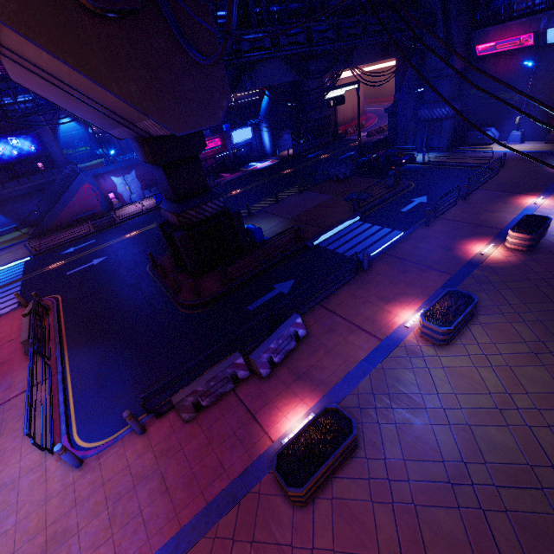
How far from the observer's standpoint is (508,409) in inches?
286

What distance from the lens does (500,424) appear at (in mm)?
7016

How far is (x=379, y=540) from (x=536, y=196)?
1954cm

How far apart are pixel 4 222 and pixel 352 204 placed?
39.7 meters

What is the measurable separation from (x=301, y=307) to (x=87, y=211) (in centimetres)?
3189

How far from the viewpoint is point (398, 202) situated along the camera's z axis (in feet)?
64.5

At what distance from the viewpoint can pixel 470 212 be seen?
16172 millimetres

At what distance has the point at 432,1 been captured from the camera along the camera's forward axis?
834 inches

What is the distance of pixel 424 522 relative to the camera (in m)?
5.82

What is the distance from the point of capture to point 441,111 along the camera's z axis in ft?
85.1

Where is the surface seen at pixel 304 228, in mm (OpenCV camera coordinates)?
(1841, -3244, 18703)

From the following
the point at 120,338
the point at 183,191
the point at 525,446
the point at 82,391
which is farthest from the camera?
the point at 183,191

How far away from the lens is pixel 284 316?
11109mm

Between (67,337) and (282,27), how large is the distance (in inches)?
776

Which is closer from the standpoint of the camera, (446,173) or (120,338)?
(120,338)

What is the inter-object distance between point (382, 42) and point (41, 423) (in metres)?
34.0

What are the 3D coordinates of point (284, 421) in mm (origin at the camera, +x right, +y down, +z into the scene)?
(216, 4265, 8148)

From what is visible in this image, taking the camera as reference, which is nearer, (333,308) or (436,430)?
(436,430)

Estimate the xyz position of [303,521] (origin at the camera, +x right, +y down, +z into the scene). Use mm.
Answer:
(592, 5480, 6207)

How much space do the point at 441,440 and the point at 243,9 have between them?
71.8ft

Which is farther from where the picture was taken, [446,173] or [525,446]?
[446,173]

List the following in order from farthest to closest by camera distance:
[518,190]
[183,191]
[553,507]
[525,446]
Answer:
[518,190], [183,191], [525,446], [553,507]

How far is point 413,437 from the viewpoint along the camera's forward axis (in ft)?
23.5
